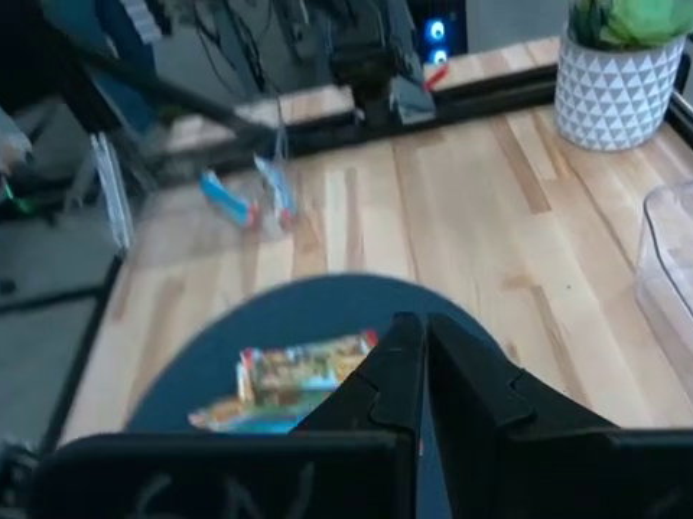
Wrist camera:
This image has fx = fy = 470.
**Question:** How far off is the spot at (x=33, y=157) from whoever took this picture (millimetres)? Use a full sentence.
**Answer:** The distance between the lens and the spot at (x=33, y=157) is 2861 mm.

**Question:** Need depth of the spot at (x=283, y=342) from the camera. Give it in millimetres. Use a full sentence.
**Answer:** Along the camera's viewing axis, the spot at (x=283, y=342) is 489 mm out.

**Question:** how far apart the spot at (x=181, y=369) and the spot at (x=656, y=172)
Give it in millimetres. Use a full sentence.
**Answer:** A straight line from the spot at (x=181, y=369) to the spot at (x=656, y=172) would be 571 mm long.

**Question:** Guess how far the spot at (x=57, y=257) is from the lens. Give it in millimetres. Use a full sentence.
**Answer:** The distance from the camera to the spot at (x=57, y=257) is 2112 mm.

